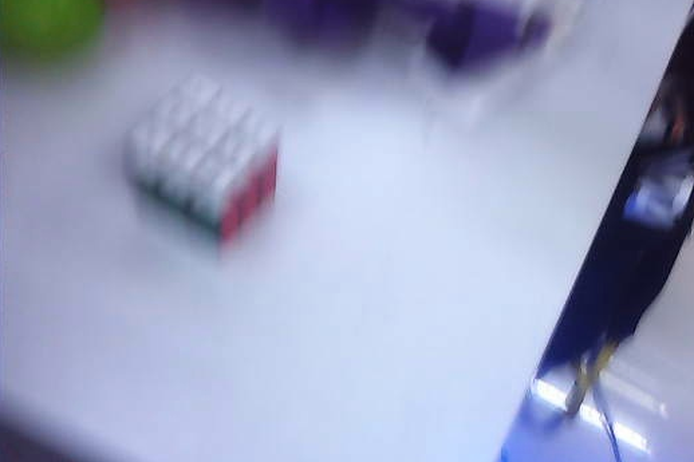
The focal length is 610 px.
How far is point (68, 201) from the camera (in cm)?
35.4
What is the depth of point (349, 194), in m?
0.409
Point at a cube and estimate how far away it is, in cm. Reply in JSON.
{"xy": [201, 153], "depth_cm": 32.8}
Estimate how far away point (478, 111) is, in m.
0.471
